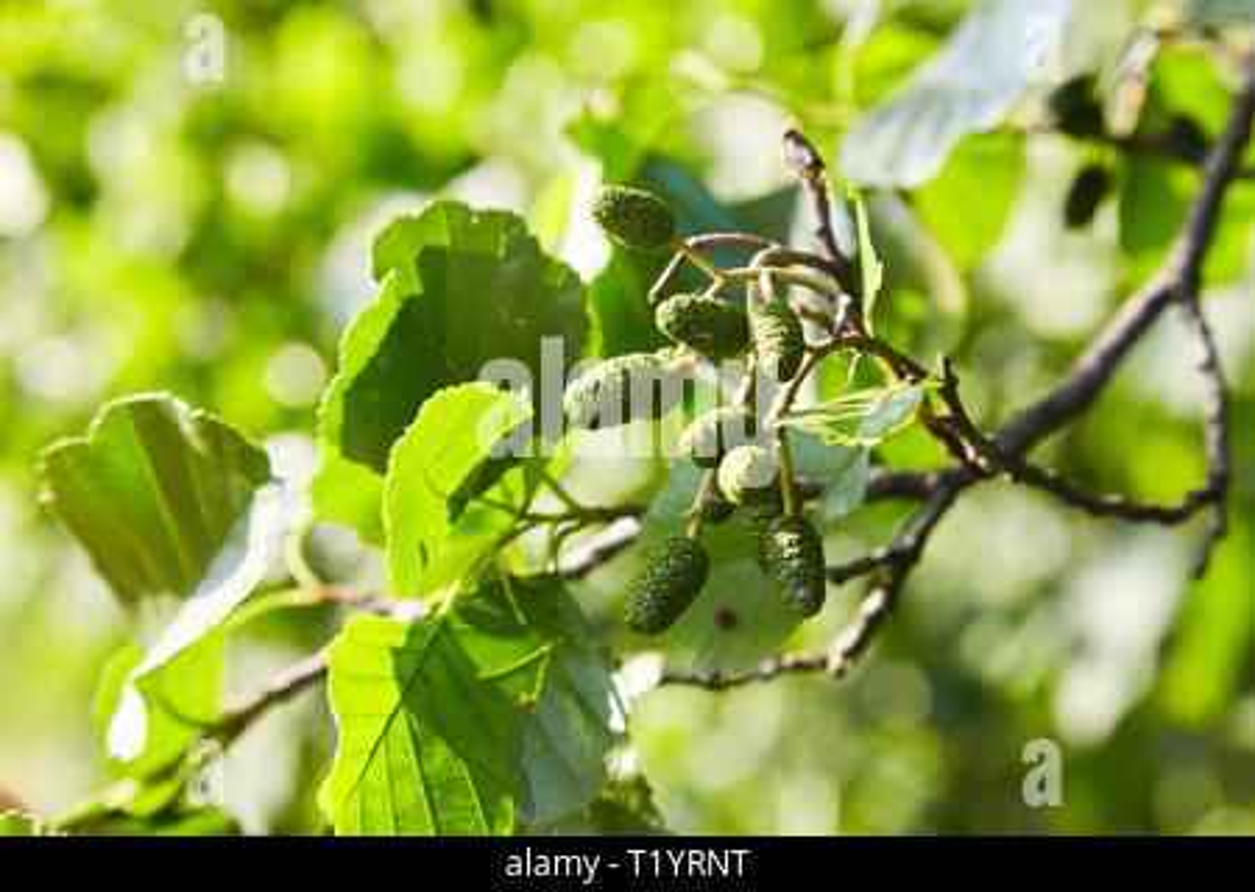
<question>In this picture, how far from the camera is the green alder cone at (623, 391)? (Unit: cm) Leave out the unit.</question>
<answer>27.7</answer>
<question>I need the actual distance from the green alder cone at (623, 391) to the surface at (528, 313), not the on-screen one. (Unit: cm) Leave out the unit.</question>
<answer>5.6</answer>
<question>Distance of the alder leaf at (439, 341) from the lens? (Unit: cm) Leave out the unit.</question>
<answer>32.2</answer>
<question>What is the distance between the surface at (436, 717) and the alder leaf at (439, 341), measured point to point? (Unit: cm) Leave out the unit.</question>
<answer>6.2</answer>
<question>Which of the surface at (191, 740) or the surface at (436, 717) is the shorter distance from the camera?</question>
<answer>surface at (436, 717)</answer>
<question>The surface at (191, 740) from the surface at (372, 416), distance? (Unit: cm) Leave out the unit.</question>
<answer>8.5</answer>
